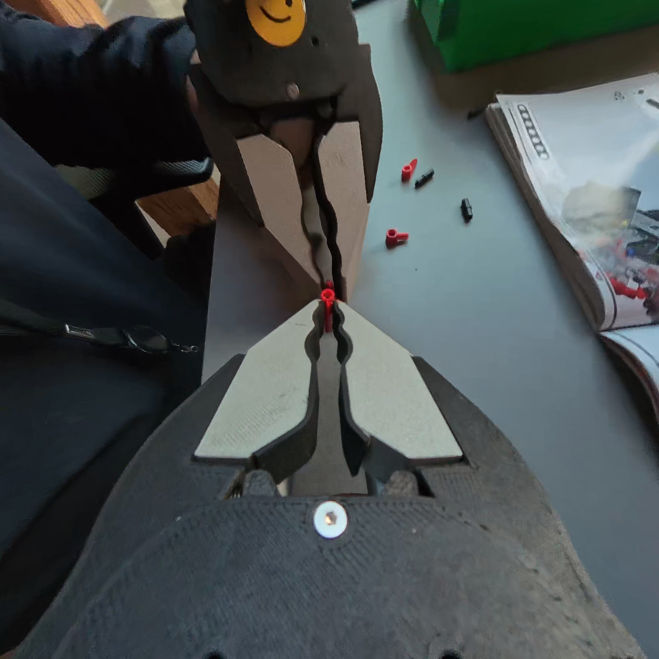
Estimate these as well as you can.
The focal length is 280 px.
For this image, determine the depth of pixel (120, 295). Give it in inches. 8.1
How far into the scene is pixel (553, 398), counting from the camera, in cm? 14.6
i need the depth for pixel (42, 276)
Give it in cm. 16.6
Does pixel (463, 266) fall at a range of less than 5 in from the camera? No
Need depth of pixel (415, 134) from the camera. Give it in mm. 235
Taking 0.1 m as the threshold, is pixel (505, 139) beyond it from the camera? Yes
